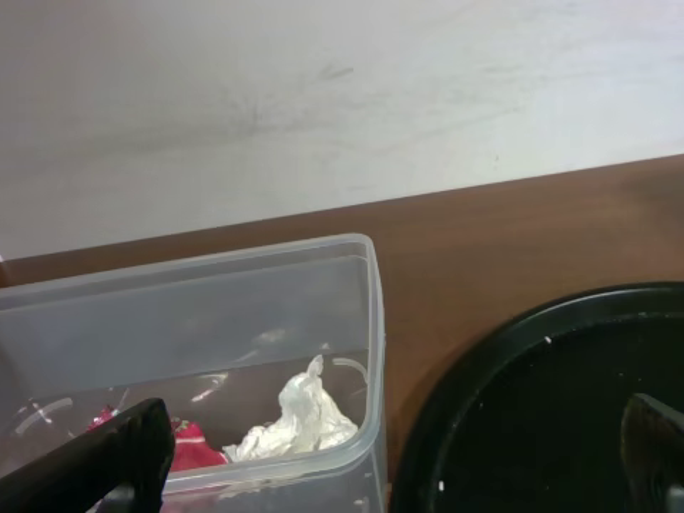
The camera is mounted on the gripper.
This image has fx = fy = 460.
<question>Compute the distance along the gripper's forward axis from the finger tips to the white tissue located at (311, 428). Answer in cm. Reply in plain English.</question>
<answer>About 14 centimeters.</answer>
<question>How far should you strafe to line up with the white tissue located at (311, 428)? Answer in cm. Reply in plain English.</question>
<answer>Something like 5 centimeters left.</answer>
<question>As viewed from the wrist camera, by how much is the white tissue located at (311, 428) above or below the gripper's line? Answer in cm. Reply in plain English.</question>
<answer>Should be 15 centimeters down.</answer>
